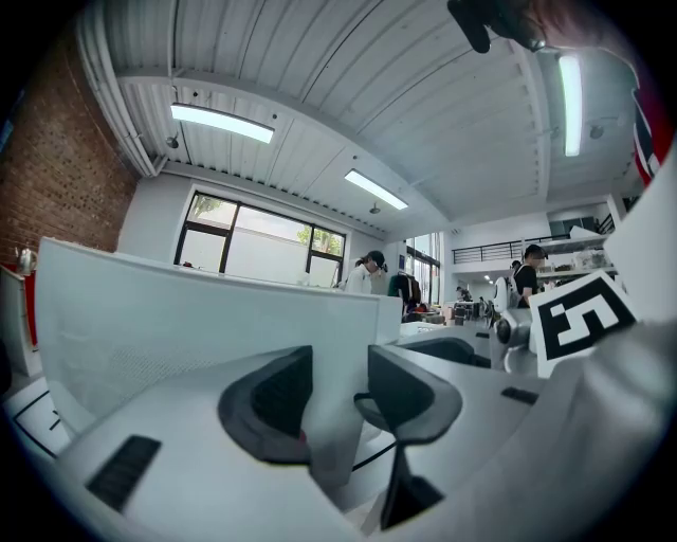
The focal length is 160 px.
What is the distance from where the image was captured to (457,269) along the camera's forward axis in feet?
15.209

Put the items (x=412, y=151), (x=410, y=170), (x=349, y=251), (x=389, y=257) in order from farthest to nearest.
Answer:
1. (x=389, y=257)
2. (x=349, y=251)
3. (x=410, y=170)
4. (x=412, y=151)

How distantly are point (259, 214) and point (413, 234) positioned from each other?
3.491 meters

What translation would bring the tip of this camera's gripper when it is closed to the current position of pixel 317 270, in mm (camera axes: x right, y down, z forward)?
(-490, -27, 3368)

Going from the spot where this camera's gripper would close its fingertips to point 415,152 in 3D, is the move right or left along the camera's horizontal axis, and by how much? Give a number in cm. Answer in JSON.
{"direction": "right", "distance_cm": 97.2}

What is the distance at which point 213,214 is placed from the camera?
2.437 metres

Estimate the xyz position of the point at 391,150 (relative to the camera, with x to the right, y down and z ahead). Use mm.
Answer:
(675, -1538, 1739)

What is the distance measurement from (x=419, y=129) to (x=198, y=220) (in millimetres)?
3665

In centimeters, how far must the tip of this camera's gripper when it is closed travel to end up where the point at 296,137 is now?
239.4

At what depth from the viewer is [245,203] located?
2777 mm

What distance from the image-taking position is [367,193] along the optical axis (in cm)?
276.0

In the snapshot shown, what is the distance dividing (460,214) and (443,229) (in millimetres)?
483

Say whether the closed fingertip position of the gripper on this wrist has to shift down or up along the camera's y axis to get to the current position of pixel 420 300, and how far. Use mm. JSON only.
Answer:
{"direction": "down", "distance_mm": 841}

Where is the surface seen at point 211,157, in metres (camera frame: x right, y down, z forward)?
(-2.087, -1.821, 1.846)

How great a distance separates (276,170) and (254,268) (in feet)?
5.875

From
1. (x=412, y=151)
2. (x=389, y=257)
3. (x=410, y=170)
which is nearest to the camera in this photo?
(x=412, y=151)

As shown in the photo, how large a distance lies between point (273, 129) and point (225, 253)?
222.8 cm

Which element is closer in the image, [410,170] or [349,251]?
[410,170]

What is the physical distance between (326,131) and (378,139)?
0.661m

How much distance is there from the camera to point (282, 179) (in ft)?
8.312

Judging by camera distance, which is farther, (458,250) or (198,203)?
(458,250)

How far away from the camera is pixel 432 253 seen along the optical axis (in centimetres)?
492.2

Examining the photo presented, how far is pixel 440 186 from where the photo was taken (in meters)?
2.217

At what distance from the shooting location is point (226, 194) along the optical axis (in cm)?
245.3

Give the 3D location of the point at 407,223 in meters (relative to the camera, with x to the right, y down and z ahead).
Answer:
(1.689, -1.130, 3.716)

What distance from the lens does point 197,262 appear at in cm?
226.9

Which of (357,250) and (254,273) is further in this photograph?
(357,250)
